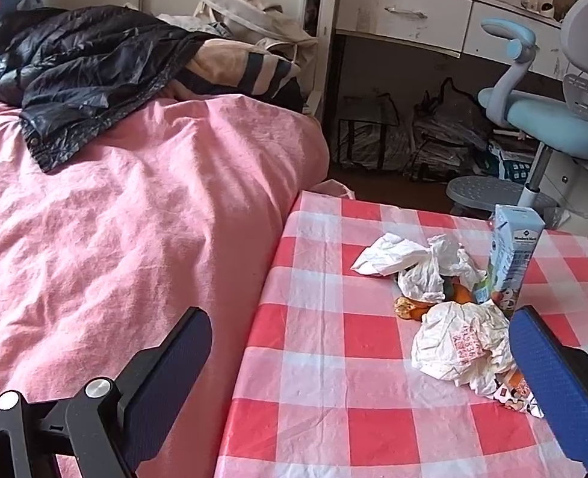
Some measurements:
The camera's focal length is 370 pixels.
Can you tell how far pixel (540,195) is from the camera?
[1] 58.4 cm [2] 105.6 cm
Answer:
2
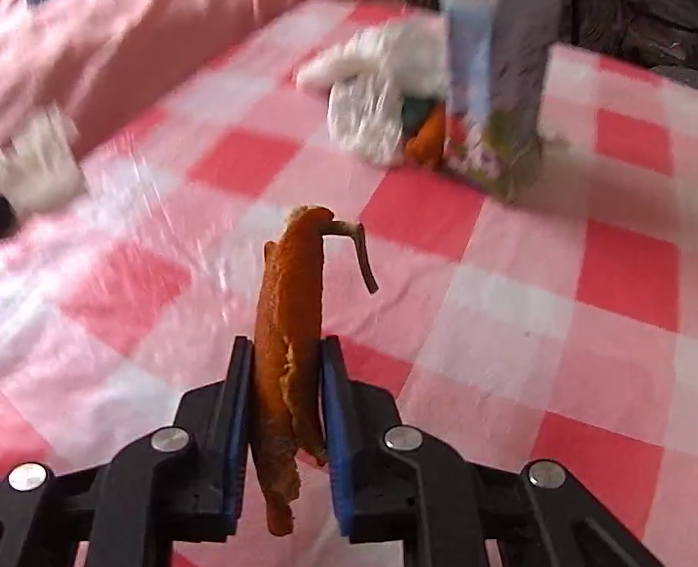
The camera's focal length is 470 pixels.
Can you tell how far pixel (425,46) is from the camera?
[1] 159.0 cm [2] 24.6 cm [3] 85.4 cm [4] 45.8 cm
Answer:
2
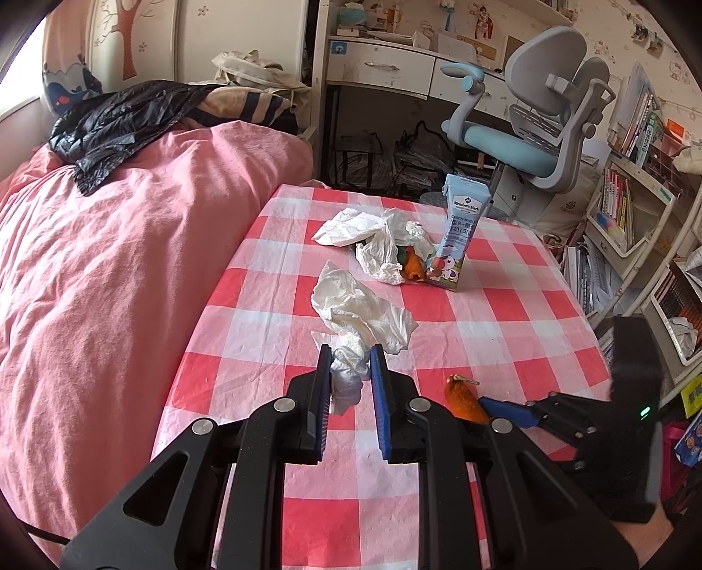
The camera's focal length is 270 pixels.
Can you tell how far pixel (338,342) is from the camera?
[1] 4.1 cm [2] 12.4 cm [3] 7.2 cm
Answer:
2
